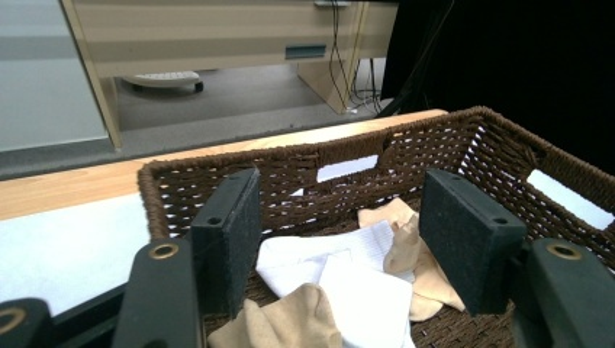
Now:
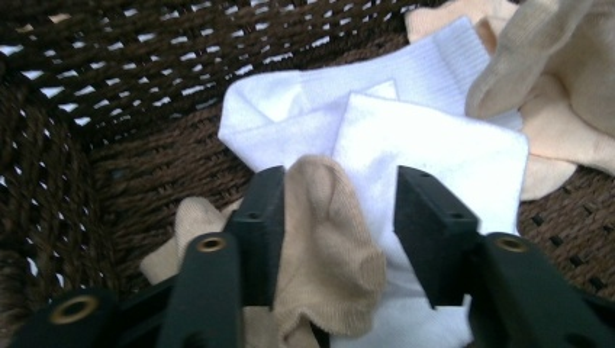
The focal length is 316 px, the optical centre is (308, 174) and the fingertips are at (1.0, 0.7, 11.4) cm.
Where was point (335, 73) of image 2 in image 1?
[319, 241]
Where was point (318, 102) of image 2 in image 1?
[309, 256]
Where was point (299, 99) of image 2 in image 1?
[299, 253]
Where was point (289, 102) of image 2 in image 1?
[293, 254]
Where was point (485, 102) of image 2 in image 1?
[392, 265]
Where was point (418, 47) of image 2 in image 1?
[363, 231]
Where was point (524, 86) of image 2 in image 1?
[412, 259]
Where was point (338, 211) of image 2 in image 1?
[320, 310]
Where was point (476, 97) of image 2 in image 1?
[387, 263]
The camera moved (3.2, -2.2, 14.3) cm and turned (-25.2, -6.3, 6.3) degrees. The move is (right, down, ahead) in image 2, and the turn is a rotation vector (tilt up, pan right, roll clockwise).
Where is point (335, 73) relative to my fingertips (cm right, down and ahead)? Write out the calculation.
Match in image 1: (319, 241)
Lens distortion: small, but the point shifts too little to triangulate reliably
Estimated depth ~ 17.9 cm
Right of the camera = (x - centre x) * depth / focal length = (335 - 308) * 17.9 / 316 = 1.5 cm
Down from the camera = (y - centre y) * depth / focal length = (73 - 174) * 17.9 / 316 = -5.7 cm
Offset = (right, down, depth) - fingertips = (1.5, -5.7, 17.9) - (1.0, 0.7, 11.4) = (0.5, -6.4, 6.5) cm
Between the fingers? no
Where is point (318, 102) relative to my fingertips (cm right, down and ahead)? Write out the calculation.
Match in image 1: (309, 256)
Lens distortion: small
Without the rotation = (309, 256) rotated by (25.2, 6.3, -6.3) degrees = (345, 112)
Shift in x = 345 - 318 = 27 px
Pixels from centre = 345 - 308 = 37 px
Depth = (focal length * move right - pixels from centre * move ahead) / shift = (316 * 3.2 - 37 * 14.3) / 27 = (1011.2 - 529.1) / 27 = 482.1 / 27 = 17.9 cm
Right of the camera = (x - centre x) * depth / focal length = (318 - 308) * 17.9 / 316 = 0.6 cm
Down from the camera = (y - centre y) * depth / focal length = (102 - 174) * 17.9 / 316 = -4.1 cm
Offset = (right, down, depth) - fingertips = (0.6, -4.1, 17.9) - (1.0, 0.7, 11.4) = (-0.4, -4.8, 6.5) cm
Between the fingers? no
